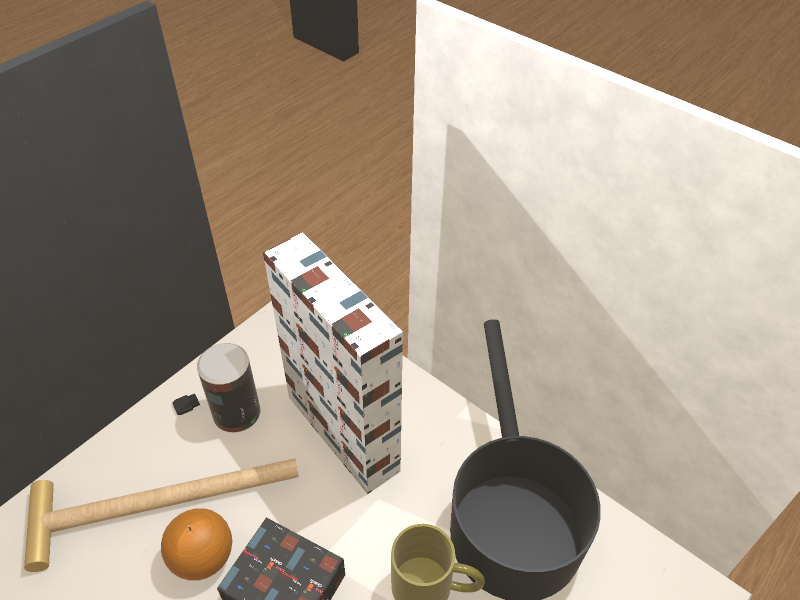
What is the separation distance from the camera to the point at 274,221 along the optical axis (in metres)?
2.642

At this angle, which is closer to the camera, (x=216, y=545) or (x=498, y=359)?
(x=216, y=545)

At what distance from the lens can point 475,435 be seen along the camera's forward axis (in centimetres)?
102.9

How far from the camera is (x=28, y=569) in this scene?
888mm

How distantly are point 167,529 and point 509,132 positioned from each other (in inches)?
28.94

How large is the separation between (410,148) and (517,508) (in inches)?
85.06

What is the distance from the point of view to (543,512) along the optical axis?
3.115 ft

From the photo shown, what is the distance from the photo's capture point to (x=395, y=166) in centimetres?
285.5

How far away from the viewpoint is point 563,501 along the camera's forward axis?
960 mm

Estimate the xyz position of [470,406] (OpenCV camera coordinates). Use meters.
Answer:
(0.100, 0.151, 1.061)

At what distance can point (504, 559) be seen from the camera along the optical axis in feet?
2.979

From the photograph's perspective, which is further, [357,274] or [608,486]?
[357,274]

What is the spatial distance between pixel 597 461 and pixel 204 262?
858 millimetres

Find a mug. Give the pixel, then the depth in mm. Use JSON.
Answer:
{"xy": [427, 564], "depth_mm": 903}

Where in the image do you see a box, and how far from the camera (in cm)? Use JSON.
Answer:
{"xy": [338, 359], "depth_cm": 81.0}

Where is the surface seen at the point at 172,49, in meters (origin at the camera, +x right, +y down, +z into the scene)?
(-1.040, -1.145, 3.414)

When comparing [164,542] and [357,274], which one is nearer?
[164,542]

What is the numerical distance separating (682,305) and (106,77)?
0.889 meters

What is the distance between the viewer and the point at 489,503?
0.957 meters
